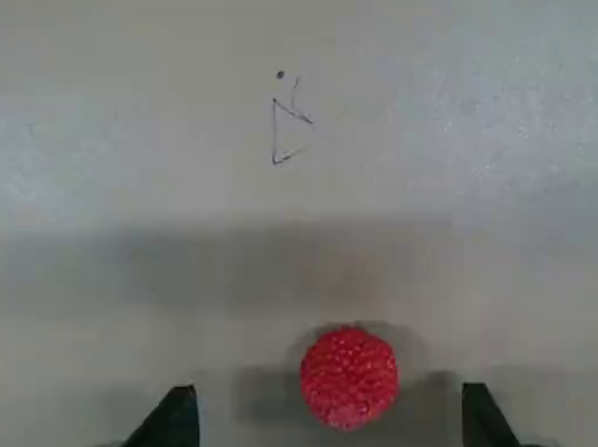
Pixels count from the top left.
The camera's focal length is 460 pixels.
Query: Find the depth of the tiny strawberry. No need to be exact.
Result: 142 millimeters
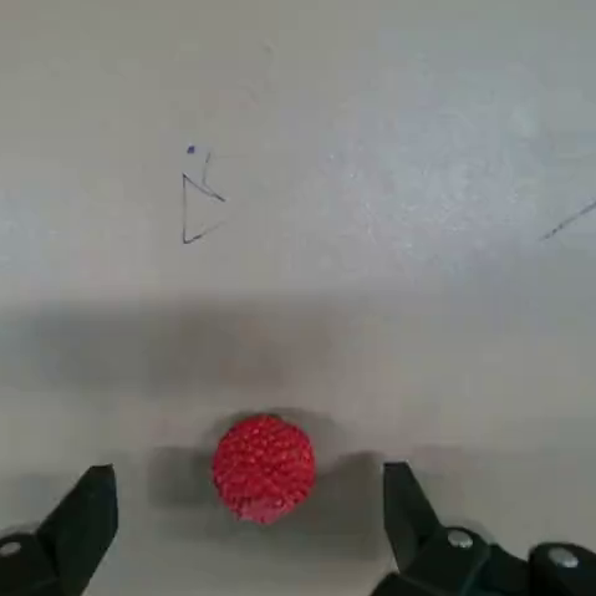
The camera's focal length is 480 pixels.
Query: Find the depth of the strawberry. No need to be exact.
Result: 142 millimeters
